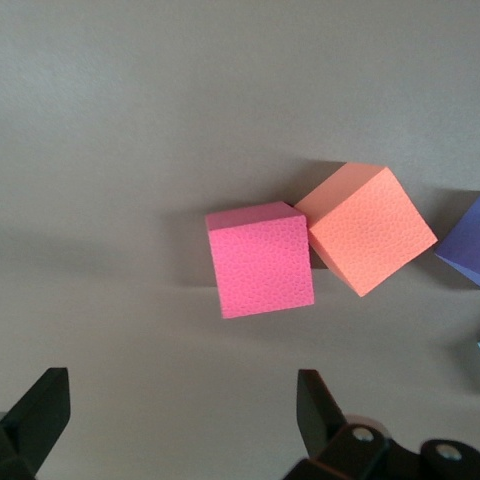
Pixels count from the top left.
I need the width of the red cube @ (260, 259). Use metres. Just the number.
Answer:
0.061
